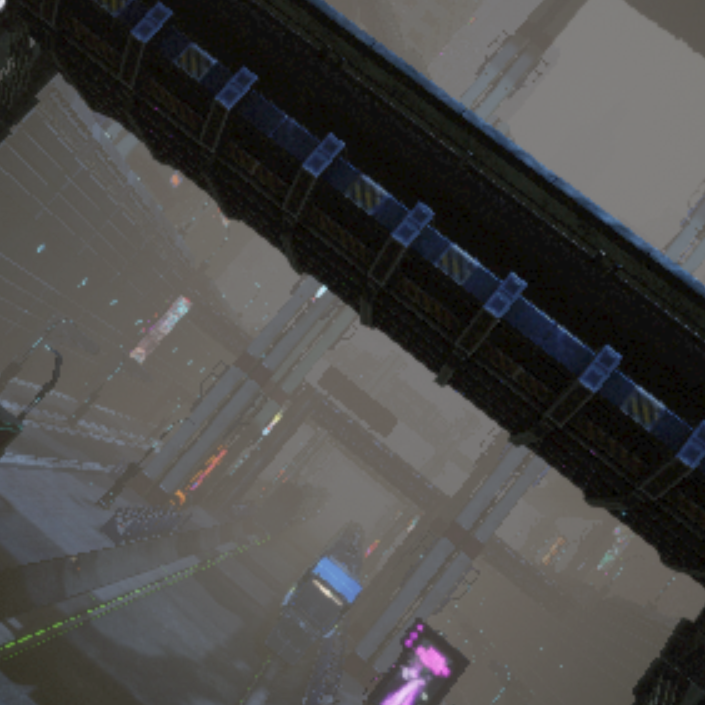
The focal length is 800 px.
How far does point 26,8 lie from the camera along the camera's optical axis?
34.9ft

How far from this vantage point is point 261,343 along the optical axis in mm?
46684

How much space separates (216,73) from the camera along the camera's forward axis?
970cm

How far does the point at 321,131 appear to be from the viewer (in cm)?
982

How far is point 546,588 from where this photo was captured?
6141cm

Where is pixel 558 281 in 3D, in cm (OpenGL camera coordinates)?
(234, 81, -902)

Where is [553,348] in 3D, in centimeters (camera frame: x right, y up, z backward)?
(229, 4, -904)

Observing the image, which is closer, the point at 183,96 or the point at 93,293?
the point at 183,96

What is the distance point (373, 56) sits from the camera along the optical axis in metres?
9.16

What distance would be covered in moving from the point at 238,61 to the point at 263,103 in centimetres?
73

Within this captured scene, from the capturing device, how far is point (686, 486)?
899 centimetres

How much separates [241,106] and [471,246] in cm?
322

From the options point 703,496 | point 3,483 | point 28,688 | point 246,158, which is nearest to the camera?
point 703,496

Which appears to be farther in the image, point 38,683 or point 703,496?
point 38,683

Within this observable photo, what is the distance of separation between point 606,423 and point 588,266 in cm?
182

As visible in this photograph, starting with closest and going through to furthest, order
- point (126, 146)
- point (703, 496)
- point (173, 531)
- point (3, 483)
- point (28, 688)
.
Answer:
point (703, 496), point (28, 688), point (3, 483), point (173, 531), point (126, 146)

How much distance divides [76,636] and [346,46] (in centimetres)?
2230

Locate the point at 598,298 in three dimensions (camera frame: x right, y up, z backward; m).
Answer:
(2.76, 0.60, -8.90)

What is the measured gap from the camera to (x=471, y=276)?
921cm

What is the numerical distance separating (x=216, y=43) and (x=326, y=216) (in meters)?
2.58

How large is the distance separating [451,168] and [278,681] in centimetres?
3302

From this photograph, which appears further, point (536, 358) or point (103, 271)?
point (103, 271)

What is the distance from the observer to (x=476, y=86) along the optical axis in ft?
162
